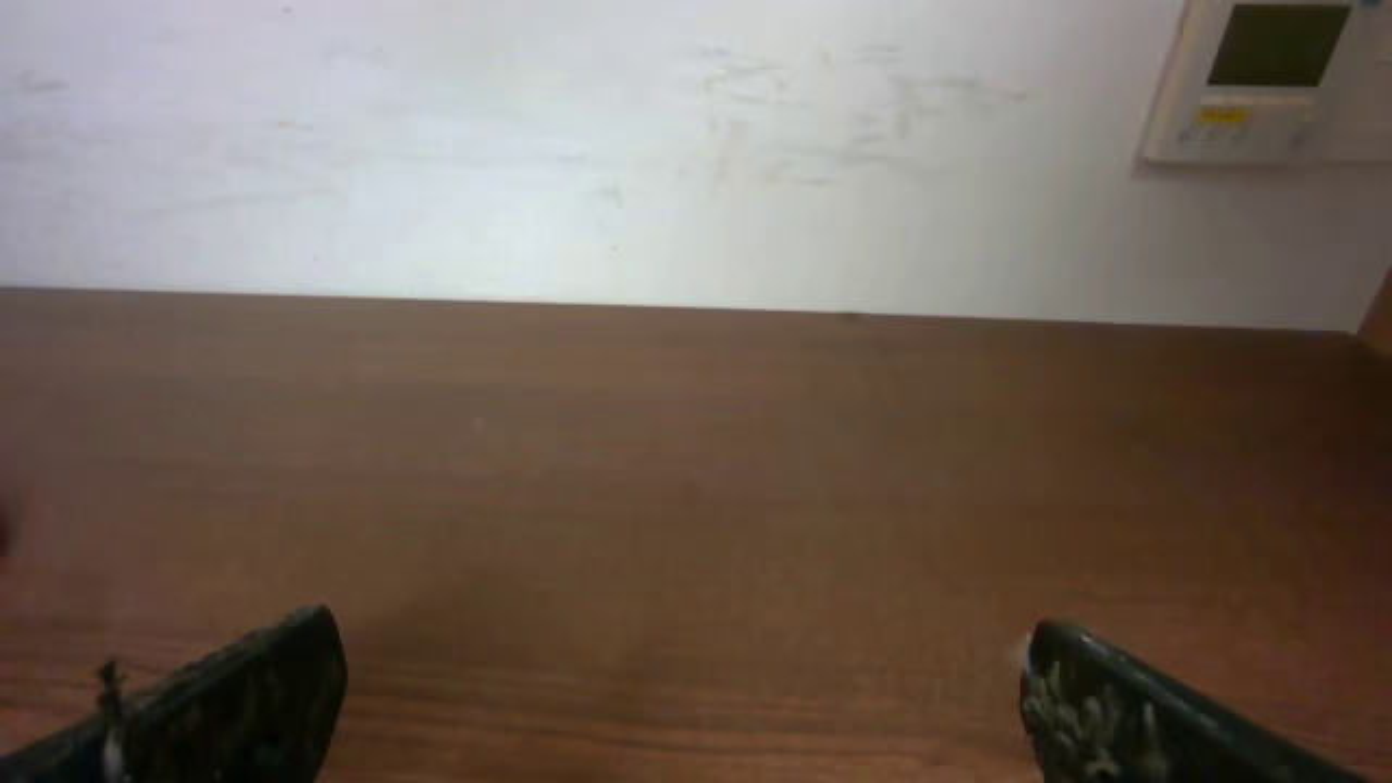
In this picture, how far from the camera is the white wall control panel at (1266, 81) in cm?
51.8 centimetres.
